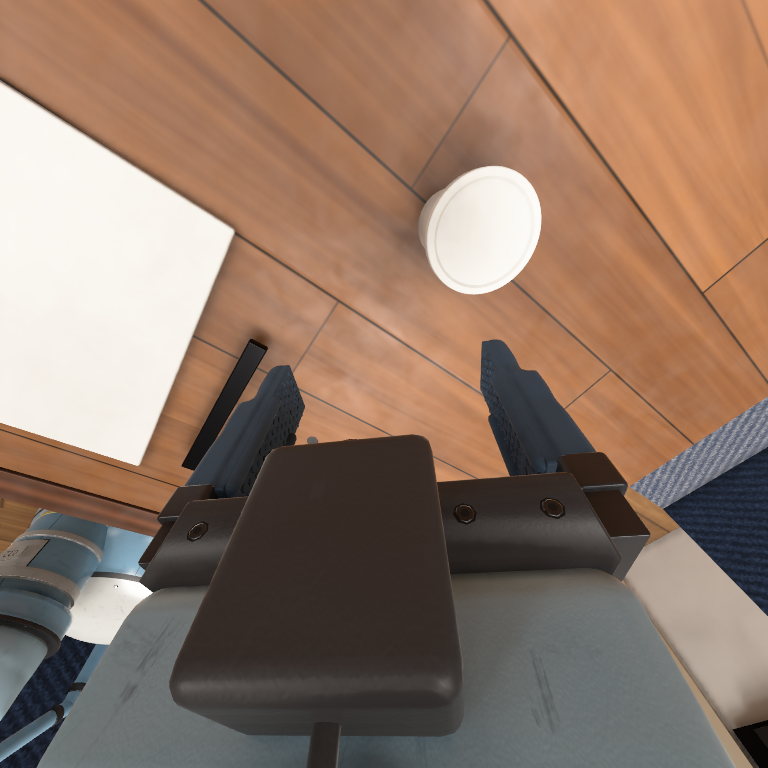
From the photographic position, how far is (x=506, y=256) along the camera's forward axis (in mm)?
222

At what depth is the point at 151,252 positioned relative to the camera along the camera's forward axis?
10.77 inches

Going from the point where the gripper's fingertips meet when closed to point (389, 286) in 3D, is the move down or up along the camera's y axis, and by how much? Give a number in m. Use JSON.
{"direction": "up", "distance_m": 0.096}

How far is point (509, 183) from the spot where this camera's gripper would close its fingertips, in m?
0.154

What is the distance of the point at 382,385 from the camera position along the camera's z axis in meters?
0.378

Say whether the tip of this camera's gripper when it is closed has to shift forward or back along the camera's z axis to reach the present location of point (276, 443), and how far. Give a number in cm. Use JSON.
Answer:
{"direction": "back", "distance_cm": 2.7}

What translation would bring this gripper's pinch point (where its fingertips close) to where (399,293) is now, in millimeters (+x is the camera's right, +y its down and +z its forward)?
(15, -91, 162)

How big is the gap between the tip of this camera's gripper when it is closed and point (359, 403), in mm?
235

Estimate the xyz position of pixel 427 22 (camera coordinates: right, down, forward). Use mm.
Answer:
(31, -259, 219)

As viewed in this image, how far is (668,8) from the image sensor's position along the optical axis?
0.225 meters

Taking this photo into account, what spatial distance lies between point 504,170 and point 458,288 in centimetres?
7.5

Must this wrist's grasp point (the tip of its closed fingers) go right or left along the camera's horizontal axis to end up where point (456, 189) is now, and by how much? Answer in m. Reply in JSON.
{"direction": "right", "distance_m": 0.045}

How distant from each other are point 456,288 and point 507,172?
75 millimetres

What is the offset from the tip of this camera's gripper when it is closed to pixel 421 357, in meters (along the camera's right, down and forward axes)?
(0.043, -0.027, 0.204)

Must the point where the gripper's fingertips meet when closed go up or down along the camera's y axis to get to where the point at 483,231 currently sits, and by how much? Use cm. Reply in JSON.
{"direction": "up", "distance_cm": 10.2}

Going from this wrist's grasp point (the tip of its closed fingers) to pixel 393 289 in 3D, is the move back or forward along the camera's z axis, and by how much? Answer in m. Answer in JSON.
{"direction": "forward", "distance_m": 0.159}

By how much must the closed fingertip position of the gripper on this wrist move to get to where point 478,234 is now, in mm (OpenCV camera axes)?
(64, -100, 54)

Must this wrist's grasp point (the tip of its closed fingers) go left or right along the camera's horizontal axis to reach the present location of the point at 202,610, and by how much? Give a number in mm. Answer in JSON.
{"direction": "left", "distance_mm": 23}

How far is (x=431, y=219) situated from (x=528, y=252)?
76mm

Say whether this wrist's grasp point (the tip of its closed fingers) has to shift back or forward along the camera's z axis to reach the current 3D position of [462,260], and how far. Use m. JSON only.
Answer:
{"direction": "forward", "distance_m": 0.062}
